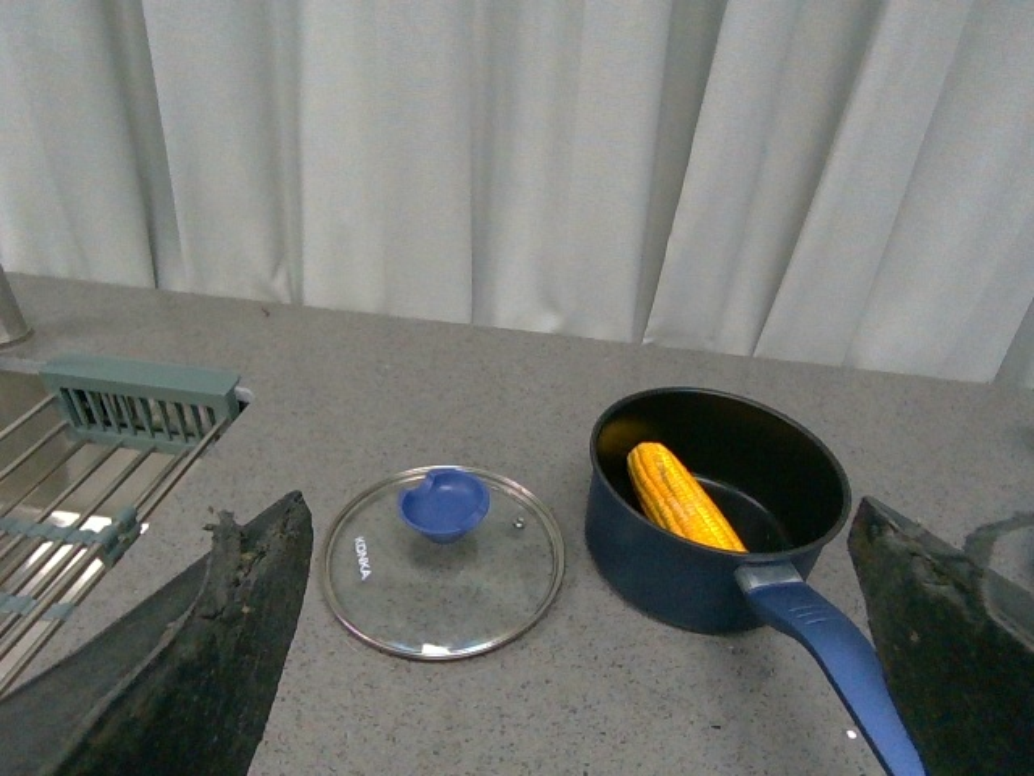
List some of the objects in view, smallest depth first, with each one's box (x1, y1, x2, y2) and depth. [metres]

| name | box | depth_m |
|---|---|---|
| glass pot lid | [322, 466, 564, 661] | 0.427 |
| yellow corn cob | [627, 441, 746, 553] | 0.438 |
| dark blue pot | [585, 388, 851, 634] | 0.479 |
| metal dish rack | [0, 357, 242, 695] | 0.613 |

